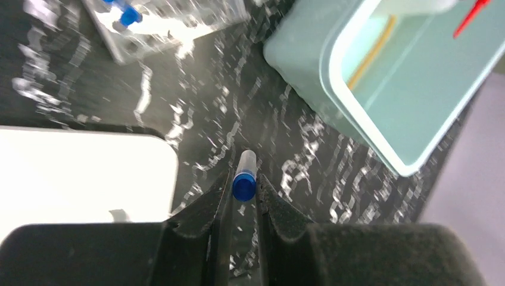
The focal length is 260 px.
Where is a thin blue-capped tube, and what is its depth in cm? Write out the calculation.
Position in the image: (245, 173)
Edges: (235, 175), (255, 176)
Apparent size = sqrt((255 - 235)^2 + (176 - 175)^2) = 20 px
Actual size ≈ 1.0 cm
Distance = focal length * actual size / apparent size = 260 * 1.0 / 20 = 13.0 cm
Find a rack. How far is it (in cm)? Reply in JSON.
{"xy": [167, 24], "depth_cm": 25.4}
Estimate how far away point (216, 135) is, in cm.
32.9
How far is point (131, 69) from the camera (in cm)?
25.8
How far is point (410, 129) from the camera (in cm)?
32.2
